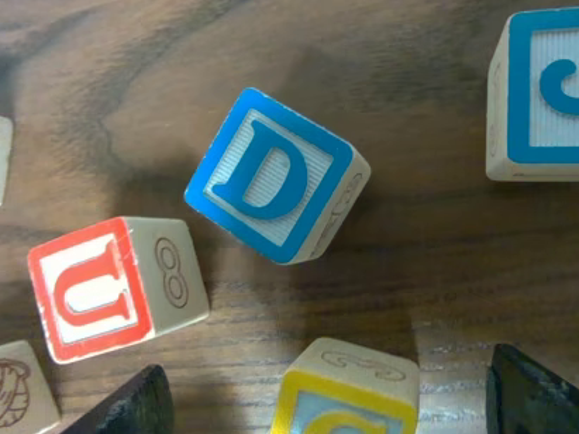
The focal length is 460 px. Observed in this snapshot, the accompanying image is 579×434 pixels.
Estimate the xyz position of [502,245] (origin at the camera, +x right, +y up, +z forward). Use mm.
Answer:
(55, -7, 114)

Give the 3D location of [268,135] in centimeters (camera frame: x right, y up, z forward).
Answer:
(-0.4, 1.8, 10.1)

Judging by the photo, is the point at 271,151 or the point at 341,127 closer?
the point at 271,151

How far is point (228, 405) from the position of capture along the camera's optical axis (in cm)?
13.3

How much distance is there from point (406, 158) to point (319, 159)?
0.116ft

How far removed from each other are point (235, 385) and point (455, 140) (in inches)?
3.64

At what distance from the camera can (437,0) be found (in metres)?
0.122

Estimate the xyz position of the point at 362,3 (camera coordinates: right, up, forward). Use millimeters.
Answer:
(21, 60, 128)

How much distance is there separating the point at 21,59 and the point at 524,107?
6.21 inches

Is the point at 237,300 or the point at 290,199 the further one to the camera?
the point at 237,300

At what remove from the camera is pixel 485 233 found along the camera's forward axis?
11.5 cm

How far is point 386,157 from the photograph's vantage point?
0.124 m

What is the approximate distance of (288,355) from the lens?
12.9 cm

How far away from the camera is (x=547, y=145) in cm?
8.5

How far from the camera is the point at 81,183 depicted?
151 mm

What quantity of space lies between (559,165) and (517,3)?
0.177 ft

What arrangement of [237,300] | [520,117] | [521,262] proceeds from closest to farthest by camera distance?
[520,117] → [521,262] → [237,300]

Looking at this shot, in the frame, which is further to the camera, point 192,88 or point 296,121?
point 192,88

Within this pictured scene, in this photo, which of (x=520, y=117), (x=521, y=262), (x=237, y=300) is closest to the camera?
(x=520, y=117)

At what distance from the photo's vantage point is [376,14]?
0.415ft

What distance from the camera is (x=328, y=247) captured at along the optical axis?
0.127 m

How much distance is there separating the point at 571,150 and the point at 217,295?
9.8cm

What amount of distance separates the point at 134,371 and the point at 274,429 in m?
0.063
